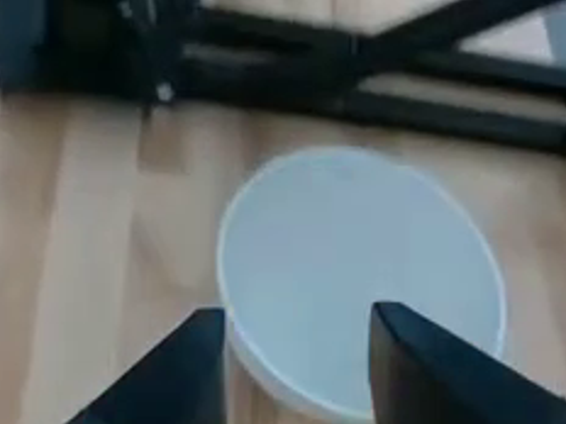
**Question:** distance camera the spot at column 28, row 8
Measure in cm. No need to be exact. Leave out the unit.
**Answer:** 48

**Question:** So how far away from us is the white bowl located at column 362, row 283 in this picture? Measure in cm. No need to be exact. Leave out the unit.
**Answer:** 45

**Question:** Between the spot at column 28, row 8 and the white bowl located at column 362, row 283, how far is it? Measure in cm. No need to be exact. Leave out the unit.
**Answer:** 27

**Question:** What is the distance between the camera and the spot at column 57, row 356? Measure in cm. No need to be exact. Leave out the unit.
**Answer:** 41

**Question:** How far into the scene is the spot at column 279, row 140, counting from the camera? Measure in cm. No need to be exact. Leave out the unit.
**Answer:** 53

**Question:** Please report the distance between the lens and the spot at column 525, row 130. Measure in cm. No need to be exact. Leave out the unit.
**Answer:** 58

